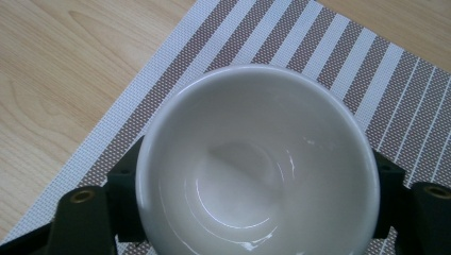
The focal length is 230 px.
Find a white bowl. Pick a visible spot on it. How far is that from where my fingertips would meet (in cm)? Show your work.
Where the fingertips would meet: pixel (243, 140), depth: about 11.2 cm
White bowl: pixel (257, 181), depth: about 9.9 cm
Forward = object depth - fingertip depth = 9.9 - 11.2 = -1.3 cm
Right of the fingertips: about 0.5 cm
Down from the fingertips: about 1.6 cm
Distance = sqrt(forward^2 + right^2 + down^2) = sqrt((-1.3)^2 + 0.5^2 + 1.6^2) = 2.1 cm
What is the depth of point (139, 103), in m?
0.152
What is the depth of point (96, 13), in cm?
16.7
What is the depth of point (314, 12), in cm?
17.6
